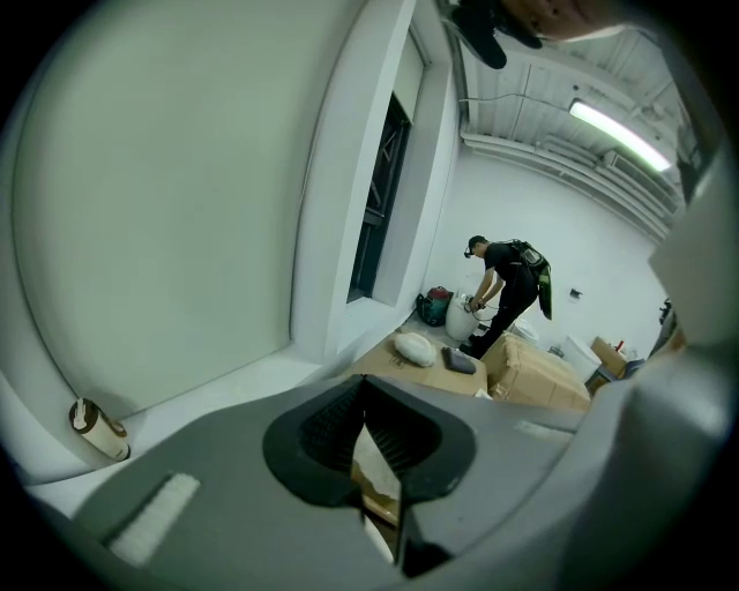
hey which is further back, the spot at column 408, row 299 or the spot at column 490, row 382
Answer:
spot at column 408, row 299
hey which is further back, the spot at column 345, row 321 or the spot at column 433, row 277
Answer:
spot at column 433, row 277
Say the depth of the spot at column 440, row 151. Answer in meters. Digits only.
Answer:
1.058
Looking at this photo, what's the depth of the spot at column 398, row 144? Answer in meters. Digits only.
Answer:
1.017
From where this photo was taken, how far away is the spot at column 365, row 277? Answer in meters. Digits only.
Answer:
1.430
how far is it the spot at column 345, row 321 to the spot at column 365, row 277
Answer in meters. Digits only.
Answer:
0.505
